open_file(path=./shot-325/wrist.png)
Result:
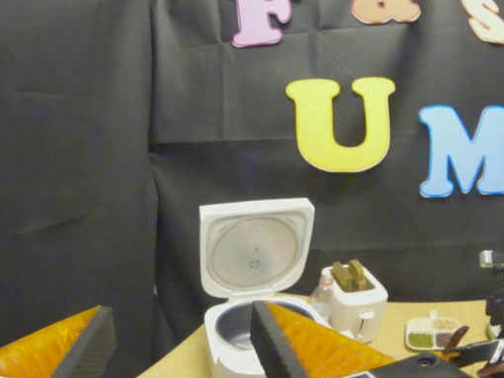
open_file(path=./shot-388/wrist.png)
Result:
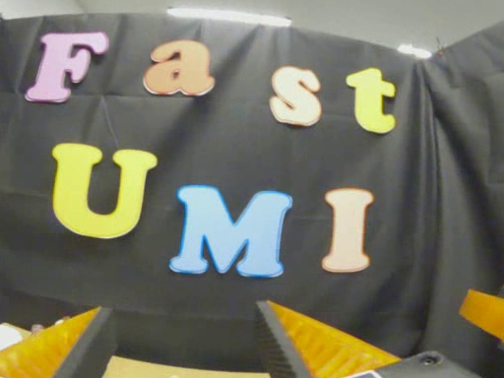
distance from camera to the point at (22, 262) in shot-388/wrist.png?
The camera is 0.600 metres from the point at (22, 262) in shot-388/wrist.png.
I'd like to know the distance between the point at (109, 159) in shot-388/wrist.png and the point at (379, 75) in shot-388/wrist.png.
Looks like 0.799 metres.
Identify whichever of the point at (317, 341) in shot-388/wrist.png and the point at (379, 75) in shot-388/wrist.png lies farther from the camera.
The point at (379, 75) in shot-388/wrist.png sits farther back.
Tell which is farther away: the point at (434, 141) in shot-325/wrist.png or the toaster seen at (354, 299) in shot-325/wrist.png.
The point at (434, 141) in shot-325/wrist.png is the more distant one.
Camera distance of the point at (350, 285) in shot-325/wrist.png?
That's 0.790 metres.
